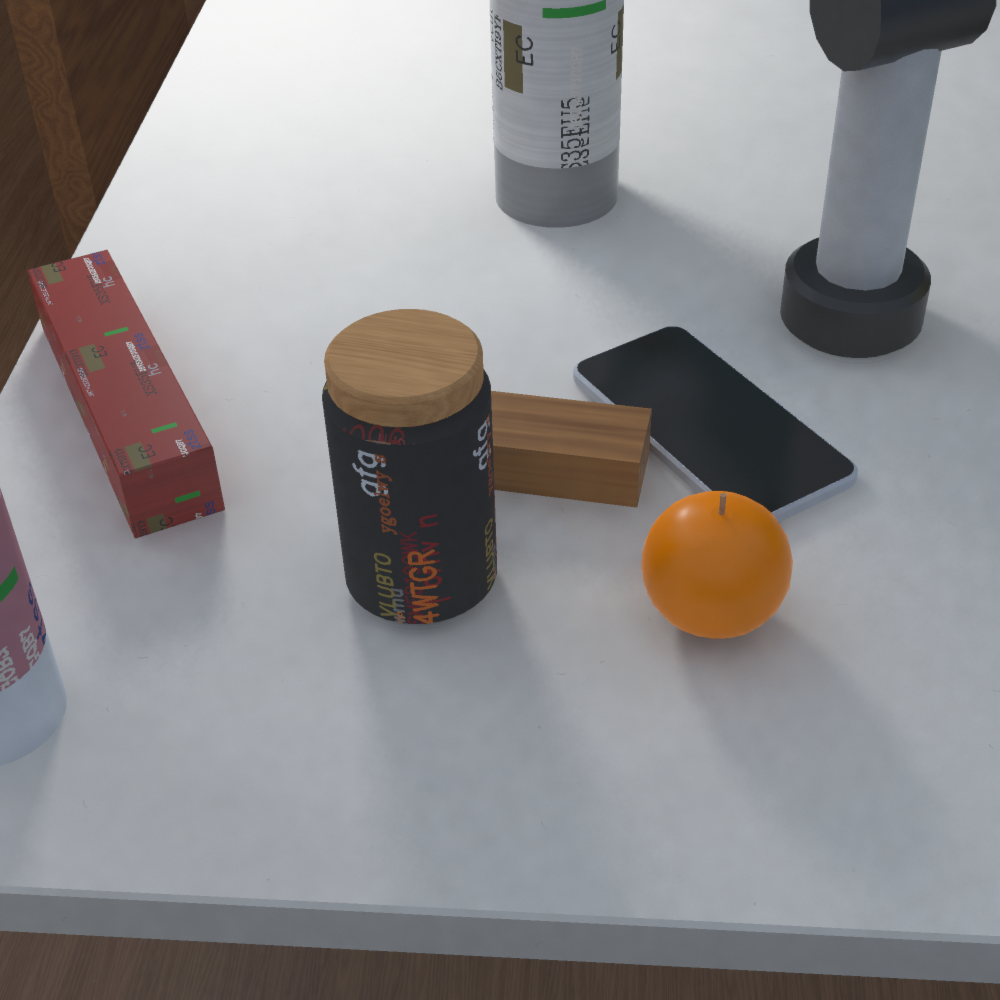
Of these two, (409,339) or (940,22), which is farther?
(940,22)

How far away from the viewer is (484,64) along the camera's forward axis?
1.074m

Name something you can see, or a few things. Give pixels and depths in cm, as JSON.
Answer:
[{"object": "box", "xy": [126, 395], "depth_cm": 72.8}, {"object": "jar", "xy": [412, 464], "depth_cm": 59.7}]

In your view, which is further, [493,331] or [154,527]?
[493,331]

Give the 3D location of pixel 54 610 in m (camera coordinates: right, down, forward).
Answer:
(-0.200, 0.050, 0.678)

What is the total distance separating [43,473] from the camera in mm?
749

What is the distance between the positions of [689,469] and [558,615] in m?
0.110

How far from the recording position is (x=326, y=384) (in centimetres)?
61.8

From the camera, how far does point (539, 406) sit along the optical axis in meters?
0.734

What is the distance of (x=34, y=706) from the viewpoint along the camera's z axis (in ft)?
1.992

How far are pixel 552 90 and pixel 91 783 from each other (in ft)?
1.522

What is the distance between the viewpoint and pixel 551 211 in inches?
35.49

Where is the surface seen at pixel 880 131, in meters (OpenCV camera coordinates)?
(0.184, -0.178, 0.730)

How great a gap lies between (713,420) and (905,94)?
17.9cm

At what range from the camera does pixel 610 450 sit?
0.708 meters

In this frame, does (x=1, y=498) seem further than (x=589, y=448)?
No

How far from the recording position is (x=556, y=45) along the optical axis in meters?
0.831

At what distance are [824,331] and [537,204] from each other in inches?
7.95
